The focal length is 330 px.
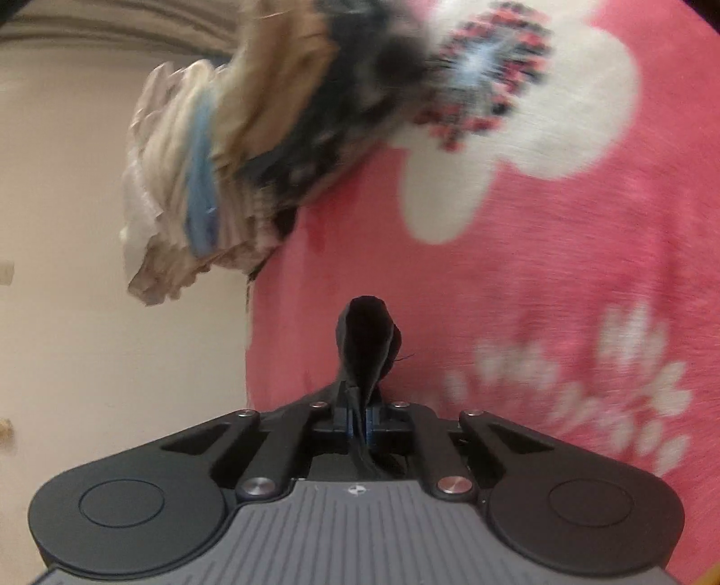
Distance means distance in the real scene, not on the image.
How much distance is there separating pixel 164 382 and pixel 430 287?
1.156 meters

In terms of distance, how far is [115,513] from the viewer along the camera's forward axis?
0.040 metres

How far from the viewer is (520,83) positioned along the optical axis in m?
0.149

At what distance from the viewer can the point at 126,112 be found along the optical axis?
1061 mm

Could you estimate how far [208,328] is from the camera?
1183 mm

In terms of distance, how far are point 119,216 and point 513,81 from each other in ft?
4.469

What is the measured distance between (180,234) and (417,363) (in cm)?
32.7

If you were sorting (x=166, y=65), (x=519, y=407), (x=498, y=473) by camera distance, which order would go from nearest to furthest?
1. (x=498, y=473)
2. (x=519, y=407)
3. (x=166, y=65)

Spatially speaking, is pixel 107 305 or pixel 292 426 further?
pixel 107 305

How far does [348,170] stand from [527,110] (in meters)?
0.195

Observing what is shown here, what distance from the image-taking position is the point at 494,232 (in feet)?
0.553

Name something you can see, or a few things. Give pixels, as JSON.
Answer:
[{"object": "garment", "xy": [367, 342]}]

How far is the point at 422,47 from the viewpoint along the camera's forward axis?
0.598 ft

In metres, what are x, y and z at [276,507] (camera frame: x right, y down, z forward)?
(-0.015, 0.037, 0.052)

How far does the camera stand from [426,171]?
0.219 meters

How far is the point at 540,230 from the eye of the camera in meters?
0.144

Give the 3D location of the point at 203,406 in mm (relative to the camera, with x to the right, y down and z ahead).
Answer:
(-578, 370, 1118)

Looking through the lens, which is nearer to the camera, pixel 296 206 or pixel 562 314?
pixel 562 314
